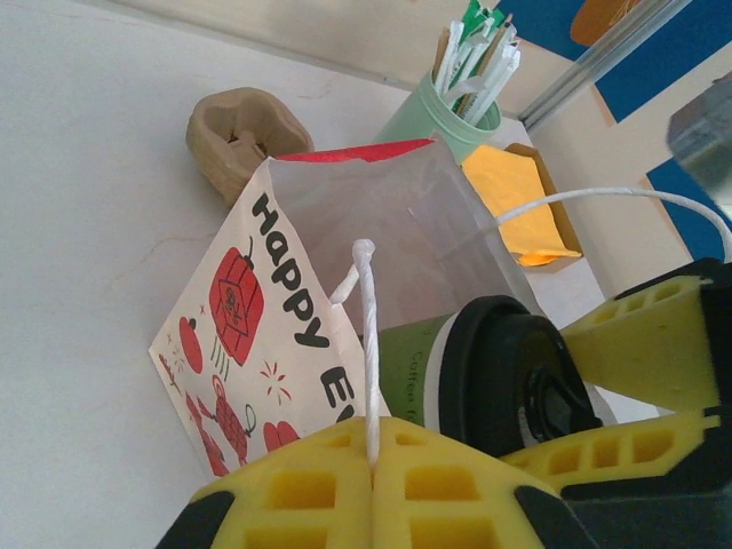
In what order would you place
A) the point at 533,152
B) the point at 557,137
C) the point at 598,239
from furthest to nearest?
the point at 557,137 > the point at 598,239 > the point at 533,152

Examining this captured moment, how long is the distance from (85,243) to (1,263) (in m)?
0.06

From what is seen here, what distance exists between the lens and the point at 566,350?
0.598ft

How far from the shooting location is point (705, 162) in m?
0.10

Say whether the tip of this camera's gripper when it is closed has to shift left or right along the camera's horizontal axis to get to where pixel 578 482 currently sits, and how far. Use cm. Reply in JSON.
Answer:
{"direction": "right", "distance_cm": 5.1}

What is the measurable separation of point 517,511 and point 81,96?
1.715 ft

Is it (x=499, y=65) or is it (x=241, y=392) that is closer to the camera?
(x=241, y=392)

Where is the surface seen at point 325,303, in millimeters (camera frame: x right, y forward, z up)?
(-15, 159, -11)

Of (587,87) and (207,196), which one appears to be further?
(587,87)

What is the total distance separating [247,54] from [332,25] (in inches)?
5.48

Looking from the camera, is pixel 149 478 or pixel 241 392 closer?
pixel 241 392

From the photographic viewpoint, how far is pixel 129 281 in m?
0.38

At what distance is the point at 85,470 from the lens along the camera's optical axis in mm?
312

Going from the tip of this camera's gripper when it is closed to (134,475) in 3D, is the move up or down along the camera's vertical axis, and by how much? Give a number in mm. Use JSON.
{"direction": "down", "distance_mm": 112}

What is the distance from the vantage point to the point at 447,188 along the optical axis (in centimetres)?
24.9

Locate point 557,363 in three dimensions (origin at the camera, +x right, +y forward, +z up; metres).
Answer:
(0.074, 0.174, -0.035)

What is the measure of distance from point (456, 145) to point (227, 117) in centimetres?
24.8

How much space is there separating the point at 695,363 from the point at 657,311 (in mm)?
23

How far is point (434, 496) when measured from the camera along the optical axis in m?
0.07

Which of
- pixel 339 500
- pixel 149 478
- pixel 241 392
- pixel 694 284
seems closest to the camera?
pixel 339 500

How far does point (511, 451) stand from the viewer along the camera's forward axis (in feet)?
0.46

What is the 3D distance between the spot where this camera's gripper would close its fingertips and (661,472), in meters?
0.06

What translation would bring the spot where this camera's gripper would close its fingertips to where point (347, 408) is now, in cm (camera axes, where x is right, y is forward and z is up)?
(-0.8, 6.2, -1.2)

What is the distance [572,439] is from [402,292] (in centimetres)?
16.6

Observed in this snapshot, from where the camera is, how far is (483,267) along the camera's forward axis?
0.801 ft

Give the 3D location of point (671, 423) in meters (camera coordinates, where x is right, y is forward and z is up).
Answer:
(0.074, 0.109, -0.037)

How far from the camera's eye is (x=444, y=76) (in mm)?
485
